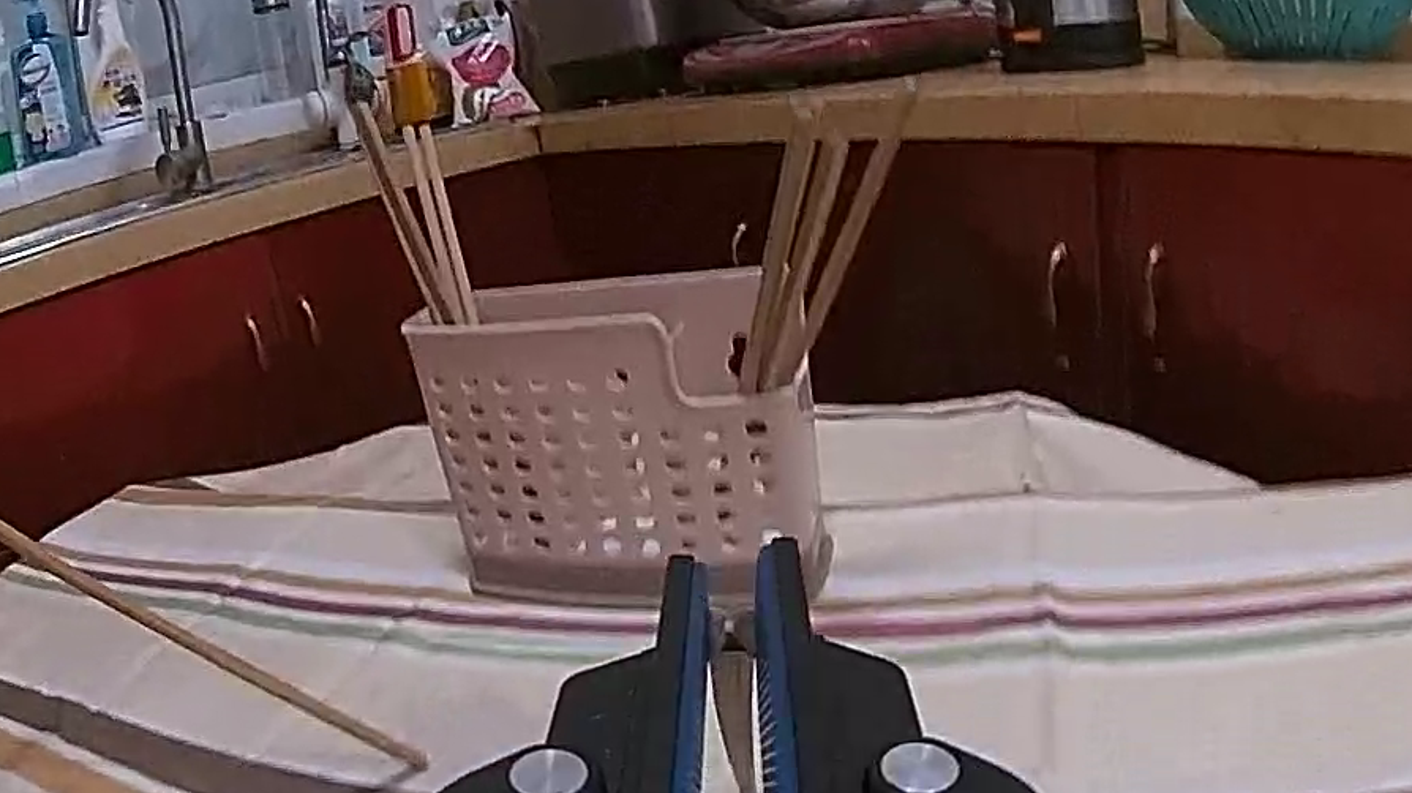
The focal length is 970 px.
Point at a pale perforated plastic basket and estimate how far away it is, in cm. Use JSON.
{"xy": [594, 427], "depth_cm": 42.4}
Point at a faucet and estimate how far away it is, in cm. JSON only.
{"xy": [182, 142], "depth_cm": 121.8}
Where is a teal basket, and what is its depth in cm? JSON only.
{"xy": [1270, 7], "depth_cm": 78.8}
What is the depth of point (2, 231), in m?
1.122
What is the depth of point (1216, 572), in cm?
39.6
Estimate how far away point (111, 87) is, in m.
1.264
